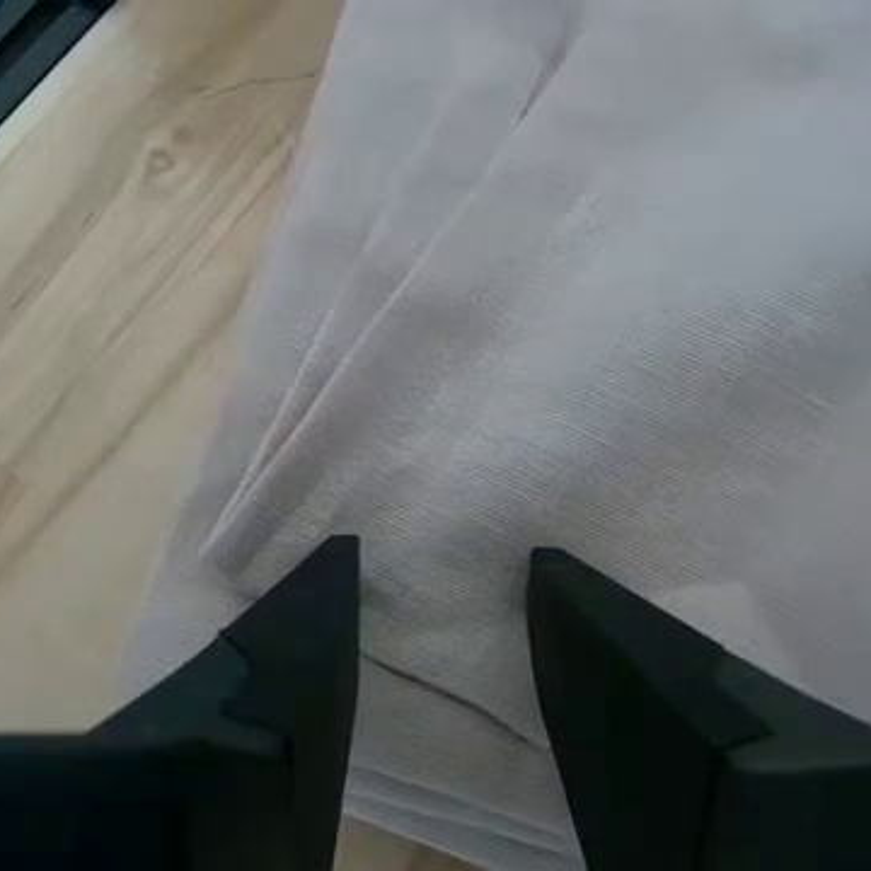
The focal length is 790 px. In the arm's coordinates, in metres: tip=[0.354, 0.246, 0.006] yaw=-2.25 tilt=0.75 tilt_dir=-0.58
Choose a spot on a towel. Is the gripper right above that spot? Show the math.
Towel: pixel (714, 342)
Going straight down, the gripper lands at: (451, 572)
Error right in the image ≈ 0.038 m
Error up in the image ≈ 0.031 m
Image right, in the arm's axes = (cos(yaw), sin(yaw)) = (cos(-2.25), sin(-2.25)) = (-0.628, -0.778)
Image up, in the arm's axes = (-sin(yaw), cos(yaw)) = (0.778, -0.628)
Move = error right × image right + error up × image up = 0.038 × (-0.628, -0.778) + 0.031 × (0.778, -0.628) = (0.000, -0.049) m
Goal = tip + move = (0.354, 0.246) + (0.000, -0.049) = (0.354, 0.197) m
Length of the move = √(0.000² + (-0.049)²) = 0.049 m
Lined up (within 0.02 m)? 0.049 ≥ 0.02, so no
